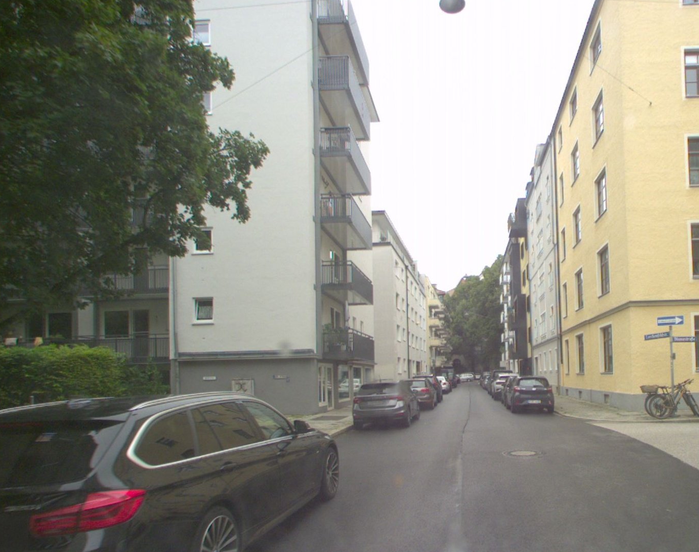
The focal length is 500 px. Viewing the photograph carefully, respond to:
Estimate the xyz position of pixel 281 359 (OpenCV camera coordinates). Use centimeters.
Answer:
(-255, 326, 2016)

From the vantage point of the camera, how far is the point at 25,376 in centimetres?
1705

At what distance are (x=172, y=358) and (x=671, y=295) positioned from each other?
1904cm

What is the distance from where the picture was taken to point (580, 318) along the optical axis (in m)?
23.8

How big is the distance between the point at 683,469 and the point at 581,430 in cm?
483

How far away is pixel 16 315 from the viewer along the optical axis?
862 centimetres

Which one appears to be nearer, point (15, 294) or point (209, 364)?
point (15, 294)

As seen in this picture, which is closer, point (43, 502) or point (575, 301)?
point (43, 502)

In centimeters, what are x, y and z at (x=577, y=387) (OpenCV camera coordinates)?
(1197, 561, 2392)

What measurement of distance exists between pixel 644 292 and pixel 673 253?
171 cm

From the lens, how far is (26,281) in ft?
26.6

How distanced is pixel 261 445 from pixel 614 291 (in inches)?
693

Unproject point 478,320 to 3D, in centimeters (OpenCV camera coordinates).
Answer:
(2020, 651, 7566)

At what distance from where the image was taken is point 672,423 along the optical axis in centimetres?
1228

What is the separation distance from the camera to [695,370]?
15.3 metres

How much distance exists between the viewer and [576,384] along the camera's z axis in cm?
2421

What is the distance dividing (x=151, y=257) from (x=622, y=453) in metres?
8.91

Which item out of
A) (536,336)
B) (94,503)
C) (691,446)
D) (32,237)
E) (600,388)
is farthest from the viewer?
(536,336)

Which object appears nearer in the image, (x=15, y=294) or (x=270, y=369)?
(x=15, y=294)

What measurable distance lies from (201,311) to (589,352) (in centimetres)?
1701

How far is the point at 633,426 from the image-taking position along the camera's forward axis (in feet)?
37.7

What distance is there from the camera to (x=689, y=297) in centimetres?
1582

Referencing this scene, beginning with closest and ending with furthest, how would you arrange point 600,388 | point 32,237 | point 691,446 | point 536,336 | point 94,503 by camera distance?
point 94,503
point 691,446
point 32,237
point 600,388
point 536,336
